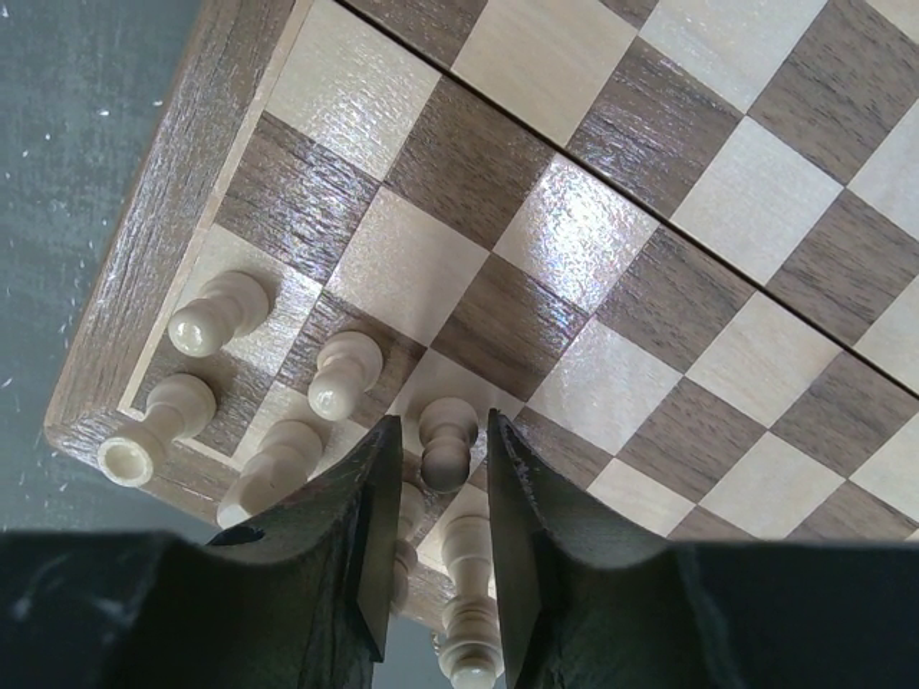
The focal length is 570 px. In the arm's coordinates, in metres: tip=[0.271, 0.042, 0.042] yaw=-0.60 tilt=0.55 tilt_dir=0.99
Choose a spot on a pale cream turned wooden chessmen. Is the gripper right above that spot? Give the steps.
Pale cream turned wooden chessmen: pixel (180, 402)
Where the gripper would land: (445, 425)
Error right in the image ≈ -0.067 m
Error up in the image ≈ 0.008 m
Image right, in the arm's axes = (cos(yaw), sin(yaw)) = (cos(-0.60), sin(-0.60)) = (0.825, -0.565)
Image up, in the arm's axes = (-sin(yaw), cos(yaw)) = (0.565, 0.825)
Move = error right × image right + error up × image up = -0.067 × (0.825, -0.565) + 0.008 × (0.565, 0.825) = (-0.051, 0.044) m
New position = tip + move = (0.271, 0.042) + (-0.051, 0.044) = (0.220, 0.086) m
Length of the move = √((-0.051)² + 0.044²) = 0.067 m
Lined up (within 0.02 m)? 0.067 ≥ 0.02, so no
